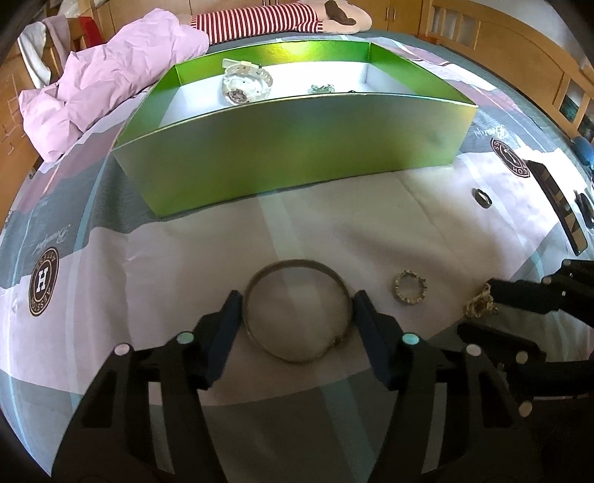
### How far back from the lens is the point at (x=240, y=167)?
5 inches

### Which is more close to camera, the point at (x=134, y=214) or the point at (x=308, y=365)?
the point at (x=308, y=365)

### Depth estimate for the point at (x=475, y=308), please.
4 inches

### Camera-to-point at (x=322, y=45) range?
9 inches

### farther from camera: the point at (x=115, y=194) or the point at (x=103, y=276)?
the point at (x=115, y=194)

